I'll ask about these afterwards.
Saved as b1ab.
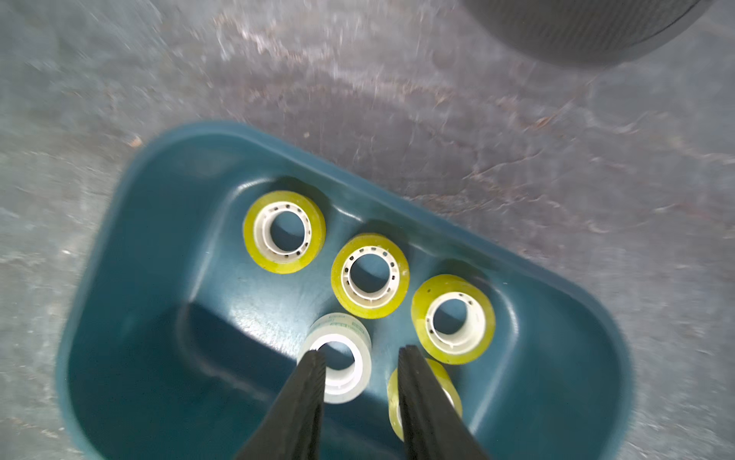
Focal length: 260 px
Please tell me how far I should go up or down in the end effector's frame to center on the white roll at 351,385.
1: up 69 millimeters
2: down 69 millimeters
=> 2
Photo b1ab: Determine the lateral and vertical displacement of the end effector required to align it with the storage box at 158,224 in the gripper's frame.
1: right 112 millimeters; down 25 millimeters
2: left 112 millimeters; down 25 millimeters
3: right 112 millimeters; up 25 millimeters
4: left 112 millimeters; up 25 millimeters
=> 4
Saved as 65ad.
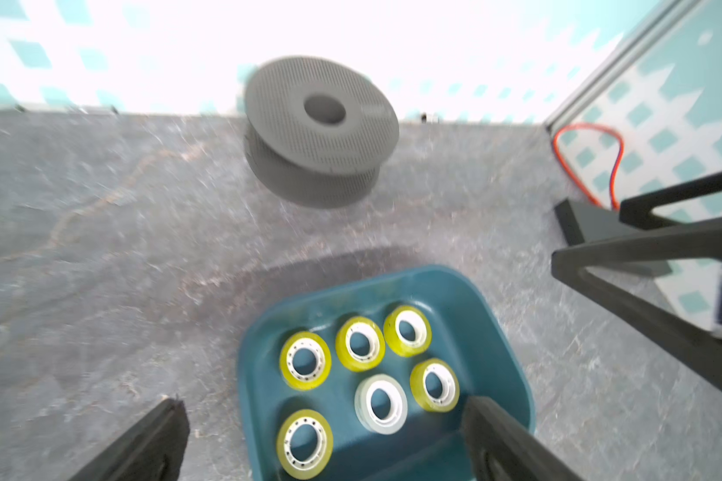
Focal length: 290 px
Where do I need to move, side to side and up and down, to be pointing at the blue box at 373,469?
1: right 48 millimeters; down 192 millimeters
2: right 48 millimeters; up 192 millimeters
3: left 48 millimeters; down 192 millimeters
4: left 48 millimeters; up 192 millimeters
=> 1
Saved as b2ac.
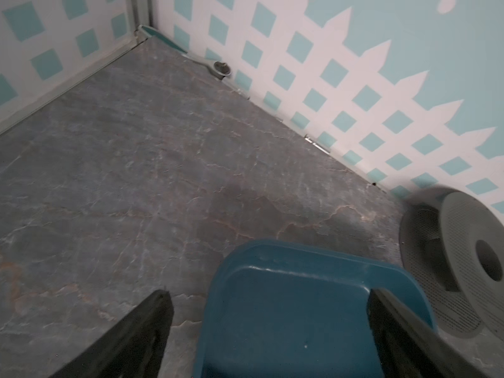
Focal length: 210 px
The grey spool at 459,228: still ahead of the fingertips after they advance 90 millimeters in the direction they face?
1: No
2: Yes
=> 2
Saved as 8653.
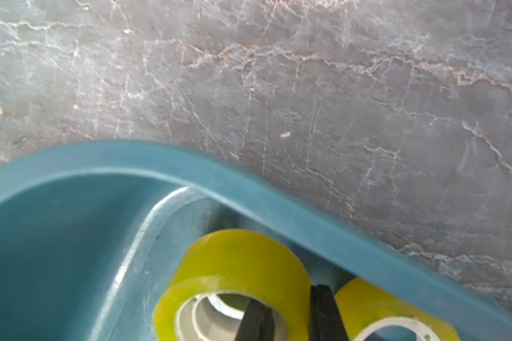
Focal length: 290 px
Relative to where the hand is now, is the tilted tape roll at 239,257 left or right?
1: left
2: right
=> 1
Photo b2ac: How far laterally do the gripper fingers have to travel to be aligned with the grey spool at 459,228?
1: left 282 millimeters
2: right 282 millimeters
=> 2
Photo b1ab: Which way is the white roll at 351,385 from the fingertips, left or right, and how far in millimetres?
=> Left 8 millimeters.
